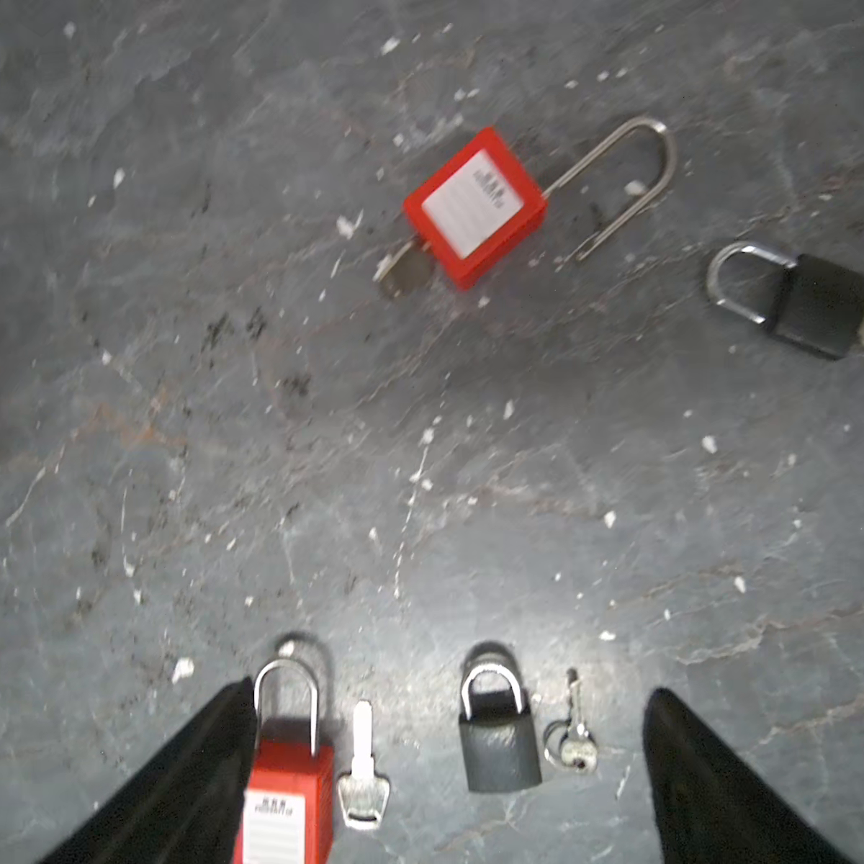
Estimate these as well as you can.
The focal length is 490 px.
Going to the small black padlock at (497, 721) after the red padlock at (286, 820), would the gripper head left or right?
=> right
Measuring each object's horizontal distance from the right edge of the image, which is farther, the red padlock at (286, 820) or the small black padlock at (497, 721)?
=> the red padlock
